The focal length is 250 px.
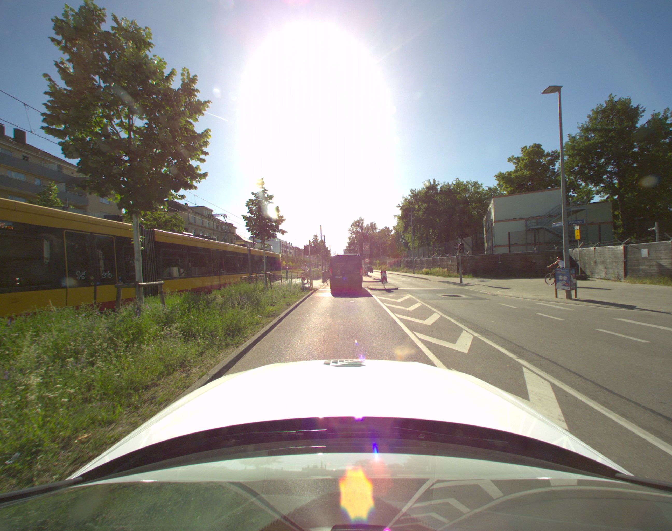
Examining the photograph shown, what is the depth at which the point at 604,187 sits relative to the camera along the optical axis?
29165 mm

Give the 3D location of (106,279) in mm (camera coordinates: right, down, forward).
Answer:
(-7330, 467, 7871)

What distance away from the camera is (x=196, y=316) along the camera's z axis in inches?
220

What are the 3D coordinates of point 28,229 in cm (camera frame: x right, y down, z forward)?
(-743, -80, 598)

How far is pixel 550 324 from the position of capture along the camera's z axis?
620cm

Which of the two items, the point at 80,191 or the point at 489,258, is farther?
the point at 489,258

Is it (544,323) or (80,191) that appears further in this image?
(544,323)

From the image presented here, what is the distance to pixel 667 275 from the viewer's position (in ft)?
41.2

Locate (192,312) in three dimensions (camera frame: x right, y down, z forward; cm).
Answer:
(-335, 108, 569)

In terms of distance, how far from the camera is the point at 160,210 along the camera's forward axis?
16.7 ft

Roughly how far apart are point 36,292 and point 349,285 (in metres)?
11.6

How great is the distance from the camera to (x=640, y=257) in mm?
13878

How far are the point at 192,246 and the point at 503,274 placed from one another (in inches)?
915

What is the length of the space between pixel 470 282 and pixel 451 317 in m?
13.2

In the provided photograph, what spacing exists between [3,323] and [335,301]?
8508 mm

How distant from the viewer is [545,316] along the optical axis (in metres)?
7.11

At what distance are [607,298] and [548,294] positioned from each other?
1.82 meters

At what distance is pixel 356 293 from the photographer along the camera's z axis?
13.4 m

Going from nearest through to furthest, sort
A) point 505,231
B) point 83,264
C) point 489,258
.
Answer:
point 83,264, point 489,258, point 505,231

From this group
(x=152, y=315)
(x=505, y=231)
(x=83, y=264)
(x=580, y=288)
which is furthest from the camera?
(x=505, y=231)

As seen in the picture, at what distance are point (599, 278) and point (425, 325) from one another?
18046 millimetres

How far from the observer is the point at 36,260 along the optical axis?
240 inches
